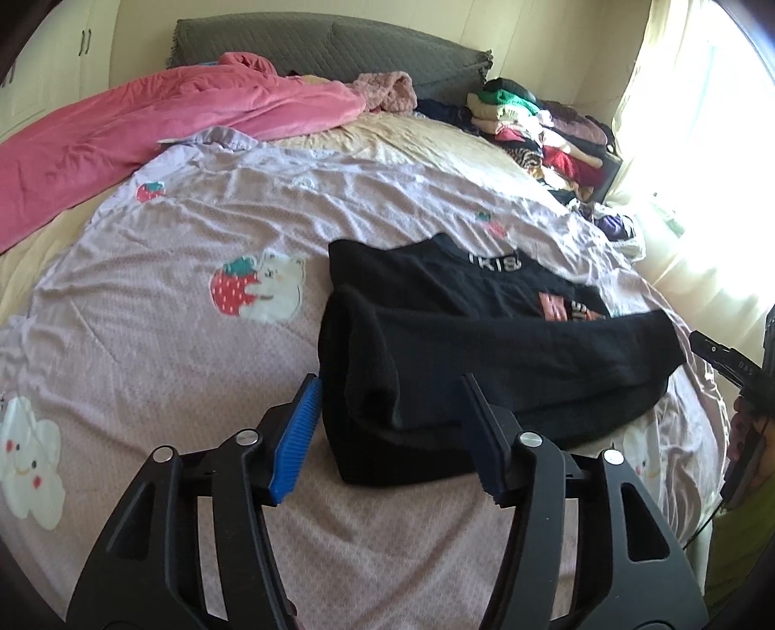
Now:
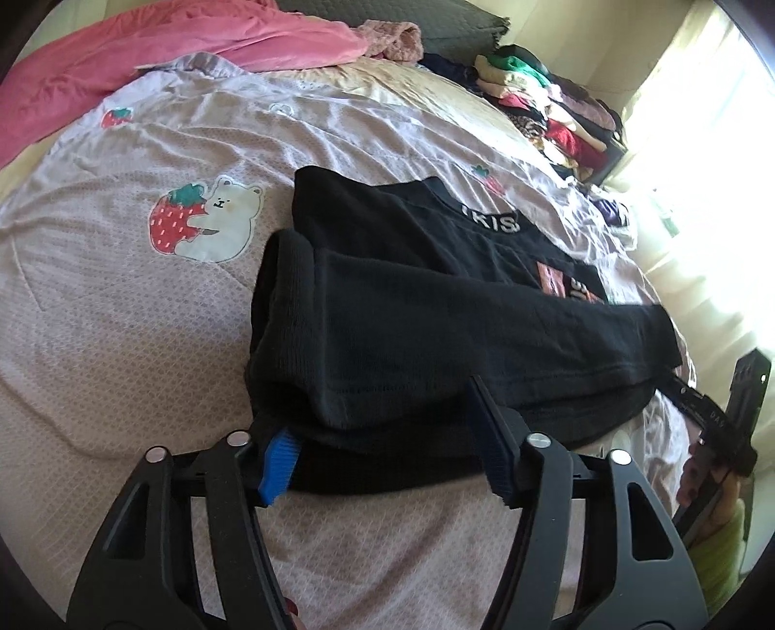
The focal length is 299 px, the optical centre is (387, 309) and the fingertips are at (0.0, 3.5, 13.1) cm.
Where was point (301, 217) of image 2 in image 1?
[339, 283]
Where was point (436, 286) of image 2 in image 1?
[452, 326]
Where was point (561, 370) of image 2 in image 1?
[558, 382]
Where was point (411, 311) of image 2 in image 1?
[433, 348]
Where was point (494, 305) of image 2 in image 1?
[499, 337]
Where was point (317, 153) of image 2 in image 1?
[342, 223]
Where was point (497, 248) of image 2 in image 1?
[501, 287]
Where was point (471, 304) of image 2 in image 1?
[480, 338]
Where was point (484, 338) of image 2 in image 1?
[491, 363]
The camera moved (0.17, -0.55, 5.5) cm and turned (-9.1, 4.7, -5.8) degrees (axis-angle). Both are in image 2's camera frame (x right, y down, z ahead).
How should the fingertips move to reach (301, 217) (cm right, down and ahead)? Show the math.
In image 1: (339, 283)
Lens distortion: too large to triangulate
Depth by eye ≈ 19.8 cm
Right of the camera ≈ -6.1 cm
Down from the camera ≈ -6.5 cm
From the fingertips = (right, down, depth) - fingertips = (-6.1, -6.5, 19.8) - (0.0, 3.5, 13.1) = (-6.1, -10.0, 6.7) cm
Between the fingers? no
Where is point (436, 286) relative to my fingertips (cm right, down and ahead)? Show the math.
In image 1: (452, 326)
Lens distortion: too large to triangulate
Depth by eye ≈ 16.2 cm
Right of the camera = (x - centre x) · depth / focal length = (436 - 387) · 16.2 / 299 = 2.7 cm
Down from the camera = (y - centre y) · depth / focal length = (286 - 309) · 16.2 / 299 = -1.2 cm
From the fingertips = (right, down, depth) - fingertips = (2.7, -1.2, 16.2) - (0.0, 3.5, 13.1) = (2.7, -4.7, 3.1) cm
Between the fingers? no
